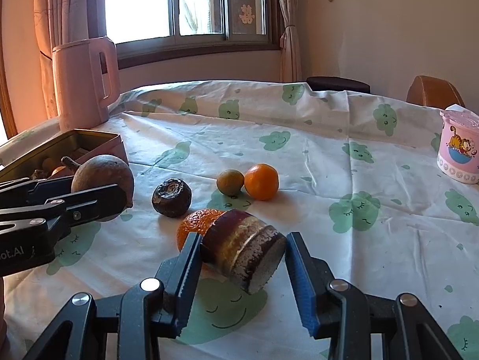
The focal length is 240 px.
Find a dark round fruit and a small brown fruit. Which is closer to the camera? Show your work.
Dark round fruit: at (172, 196), depth ≈ 20.9 cm
Small brown fruit: at (229, 182), depth ≈ 23.4 cm
Comparison: 20.9 < 23.4
Closer: dark round fruit
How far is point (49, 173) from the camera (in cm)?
28.5
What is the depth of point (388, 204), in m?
0.212
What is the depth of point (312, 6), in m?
2.029
